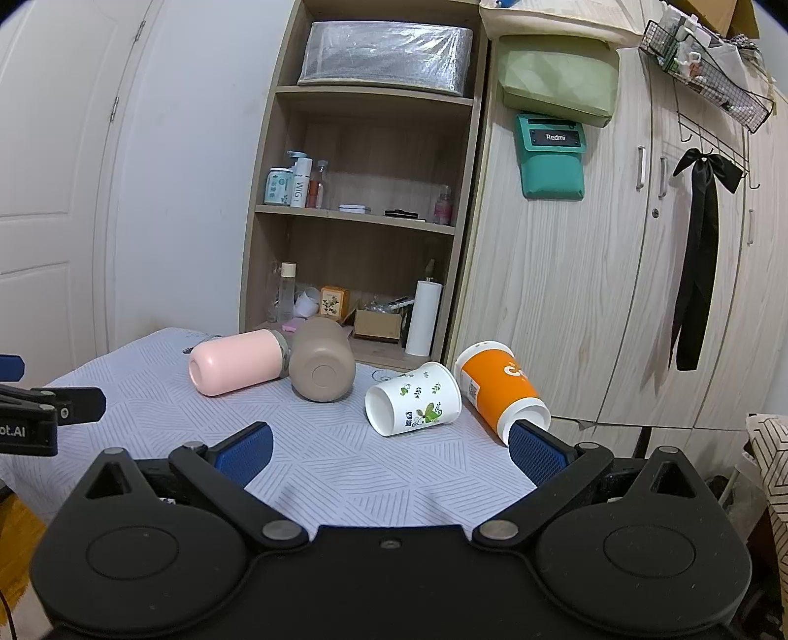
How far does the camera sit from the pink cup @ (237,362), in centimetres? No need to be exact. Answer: about 37 centimetres
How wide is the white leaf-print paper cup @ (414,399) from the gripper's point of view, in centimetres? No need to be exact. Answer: about 6 centimetres
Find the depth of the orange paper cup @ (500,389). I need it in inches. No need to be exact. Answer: about 15 inches
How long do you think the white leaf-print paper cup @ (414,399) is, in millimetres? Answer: about 98 millimetres
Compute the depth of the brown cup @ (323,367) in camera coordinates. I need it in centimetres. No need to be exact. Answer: about 38 centimetres
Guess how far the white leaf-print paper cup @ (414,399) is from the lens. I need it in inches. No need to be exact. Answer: about 14 inches
